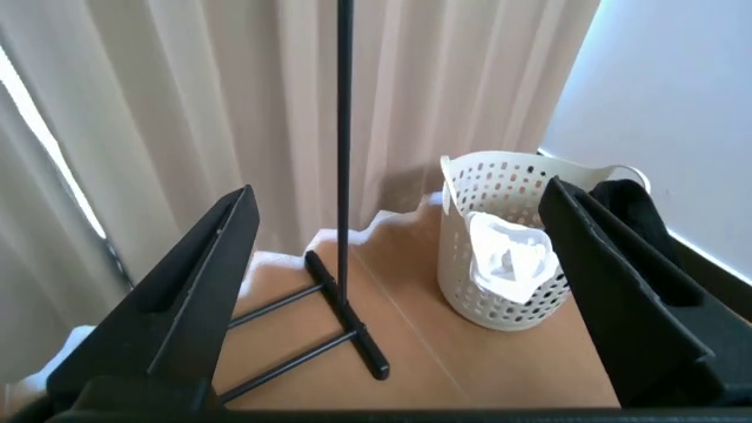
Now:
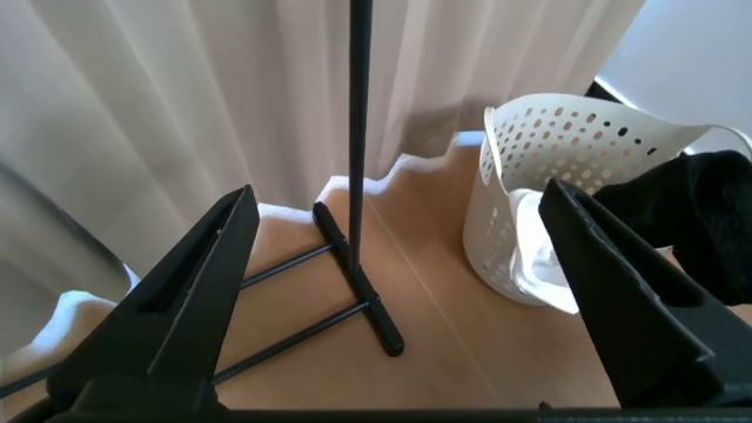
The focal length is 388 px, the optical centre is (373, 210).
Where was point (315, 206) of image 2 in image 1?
[306, 253]
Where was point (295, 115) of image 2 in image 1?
[293, 167]
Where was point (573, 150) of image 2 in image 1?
[522, 198]
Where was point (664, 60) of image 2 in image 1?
[586, 131]
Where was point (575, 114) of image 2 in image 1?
[517, 167]
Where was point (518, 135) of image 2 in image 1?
[475, 187]
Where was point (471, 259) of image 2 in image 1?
[445, 292]
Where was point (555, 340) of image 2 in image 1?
[525, 360]
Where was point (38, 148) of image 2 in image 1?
[95, 181]
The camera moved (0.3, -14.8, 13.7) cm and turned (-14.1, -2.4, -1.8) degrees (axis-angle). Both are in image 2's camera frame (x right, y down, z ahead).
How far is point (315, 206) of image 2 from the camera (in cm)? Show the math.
Same point in image 1: (306, 253)
Lens distortion: small
With the camera's turn undone = (306, 253) rotated by (14.1, 2.4, 1.8) degrees = (323, 155)
Parallax in y = 155 − 206 = -51 px
Pixels from centre = 155 − 210 = -55 px
Depth = (focal length × move down − pixels from centre × move ahead) / parallax = (388 × (-14.8) − (-55) × 13.7) / (-51) = (-5742.4 − (-753.5)) / (-51) = -4988.9 / (-51) = 97.8 cm
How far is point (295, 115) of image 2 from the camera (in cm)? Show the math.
Same point in image 1: (293, 167)
Lens distortion: small
With the camera's turn undone = (293, 167) rotated by (14.1, 2.4, 1.8) degrees = (309, 64)
Parallax in y = 64 − 115 = -51 px
Pixels from centre = 64 − 210 = -146 px
Depth = (focal length × move down − pixels from centre × move ahead) / parallax = (388 × (-14.8) − (-146) × 13.7) / (-51) = (-5742.4 − (-2000.2)) / (-51) = -3742.2 / (-51) = 73.4 cm
